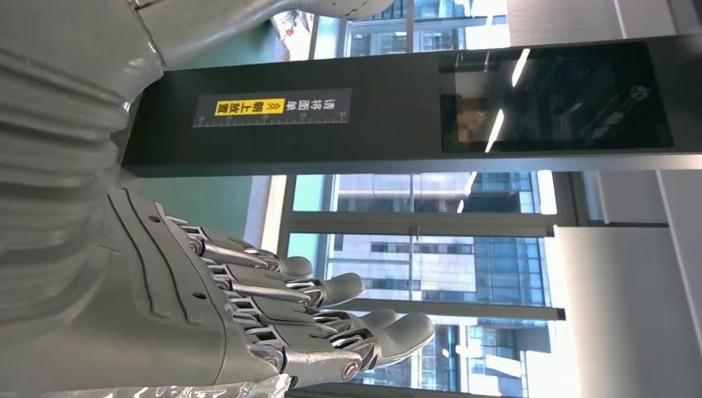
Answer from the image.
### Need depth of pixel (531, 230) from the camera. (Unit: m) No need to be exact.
Around 2.21 m.

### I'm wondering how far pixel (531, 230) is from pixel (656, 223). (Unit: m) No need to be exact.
Around 0.69 m, point to point.

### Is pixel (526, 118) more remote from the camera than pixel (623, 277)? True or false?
false

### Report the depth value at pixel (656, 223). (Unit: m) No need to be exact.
The camera is 2.07 m from pixel (656, 223).

